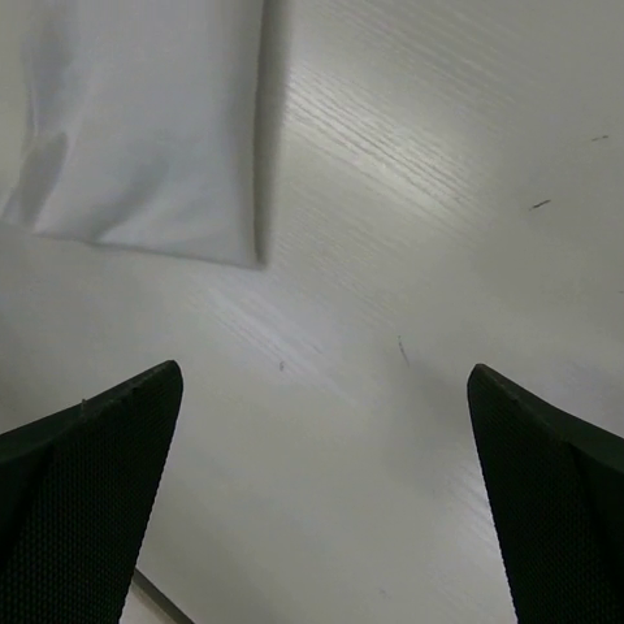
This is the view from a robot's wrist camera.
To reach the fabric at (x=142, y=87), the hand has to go left.
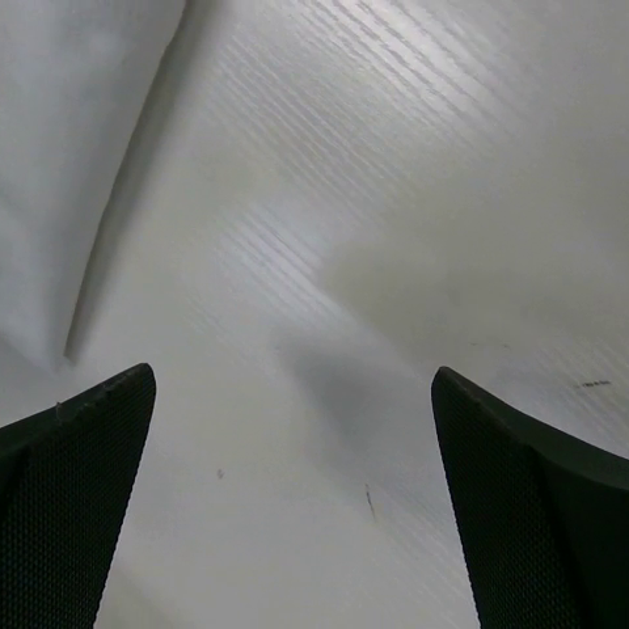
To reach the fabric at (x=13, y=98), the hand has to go left.
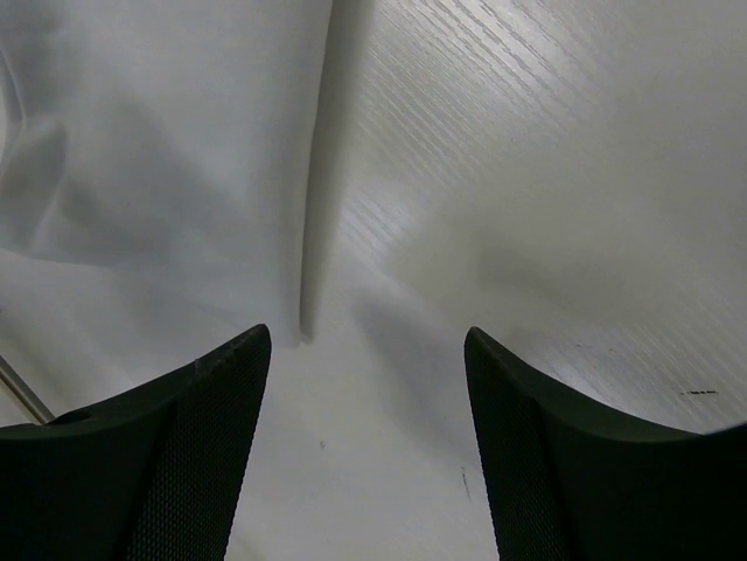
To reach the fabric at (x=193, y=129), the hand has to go left.
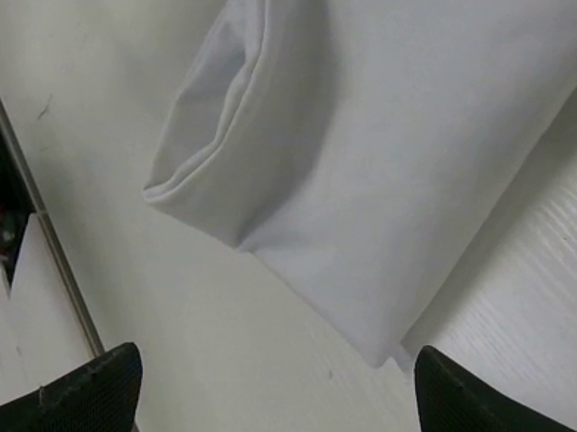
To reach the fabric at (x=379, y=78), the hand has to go right.
